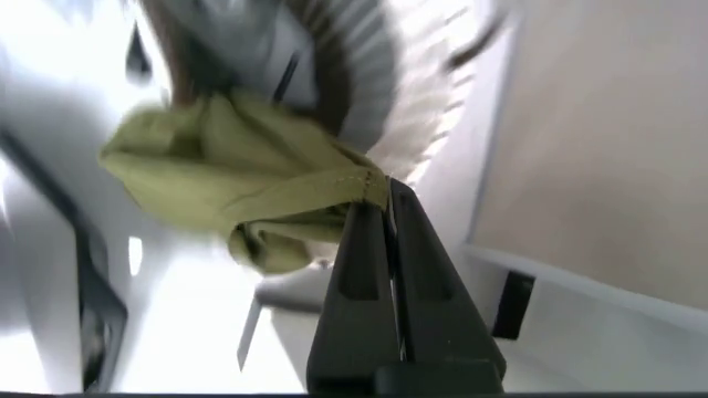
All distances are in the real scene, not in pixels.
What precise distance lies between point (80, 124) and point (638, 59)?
1113mm

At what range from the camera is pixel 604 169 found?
30.22 inches

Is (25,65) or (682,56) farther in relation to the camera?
(682,56)

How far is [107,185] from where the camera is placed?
651 mm

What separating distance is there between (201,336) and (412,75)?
26.63 inches

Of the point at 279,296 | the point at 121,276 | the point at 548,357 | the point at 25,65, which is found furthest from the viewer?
the point at 548,357

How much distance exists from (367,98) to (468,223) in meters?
0.582

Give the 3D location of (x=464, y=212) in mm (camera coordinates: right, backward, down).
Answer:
(316, -1011, 39)

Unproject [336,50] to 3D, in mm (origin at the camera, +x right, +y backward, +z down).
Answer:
(-28, -654, -273)

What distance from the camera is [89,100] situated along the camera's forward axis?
62.1cm

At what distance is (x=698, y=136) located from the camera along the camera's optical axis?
2.136ft

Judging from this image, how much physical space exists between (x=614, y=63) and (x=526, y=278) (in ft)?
2.035

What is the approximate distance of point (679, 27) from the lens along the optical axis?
0.706 m

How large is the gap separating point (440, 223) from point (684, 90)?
571 millimetres

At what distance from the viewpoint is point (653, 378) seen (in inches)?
31.04

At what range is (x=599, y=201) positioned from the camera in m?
0.766

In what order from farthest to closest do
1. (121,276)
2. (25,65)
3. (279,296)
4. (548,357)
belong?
(548,357)
(279,296)
(121,276)
(25,65)

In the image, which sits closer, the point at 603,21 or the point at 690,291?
the point at 690,291

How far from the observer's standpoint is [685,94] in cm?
67.8

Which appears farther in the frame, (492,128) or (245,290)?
(492,128)

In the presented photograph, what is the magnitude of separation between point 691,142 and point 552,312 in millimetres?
548

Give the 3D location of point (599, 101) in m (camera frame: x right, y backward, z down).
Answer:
(0.561, -0.803, -0.223)

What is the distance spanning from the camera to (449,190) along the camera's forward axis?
97.8 centimetres
